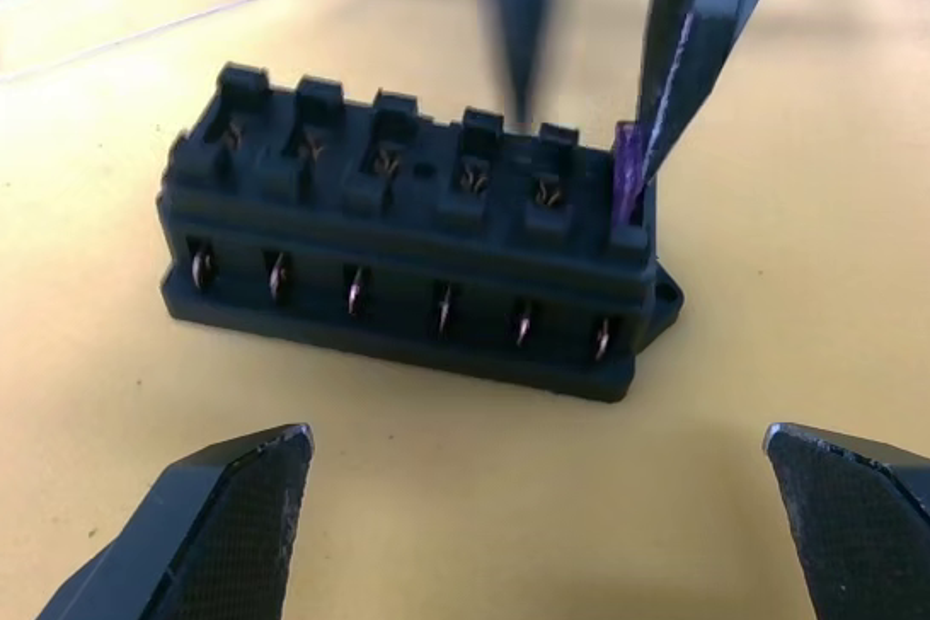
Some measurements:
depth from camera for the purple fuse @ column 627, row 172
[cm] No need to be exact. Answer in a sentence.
Relative to the camera, the purple fuse @ column 627, row 172 sits at a depth of 11 centimeters.
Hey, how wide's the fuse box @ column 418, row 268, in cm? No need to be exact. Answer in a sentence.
For the fuse box @ column 418, row 268, the width is 5 centimeters.
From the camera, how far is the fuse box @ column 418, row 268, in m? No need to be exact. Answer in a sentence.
In this image, the depth of the fuse box @ column 418, row 268 is roughly 0.12 meters.
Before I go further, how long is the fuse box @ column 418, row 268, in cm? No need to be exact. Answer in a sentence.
From one end to the other, the fuse box @ column 418, row 268 is roughly 10 centimeters.
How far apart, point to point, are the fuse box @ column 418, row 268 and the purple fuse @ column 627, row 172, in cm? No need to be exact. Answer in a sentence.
The straight-line distance between the fuse box @ column 418, row 268 and the purple fuse @ column 627, row 172 is 4 centimeters.
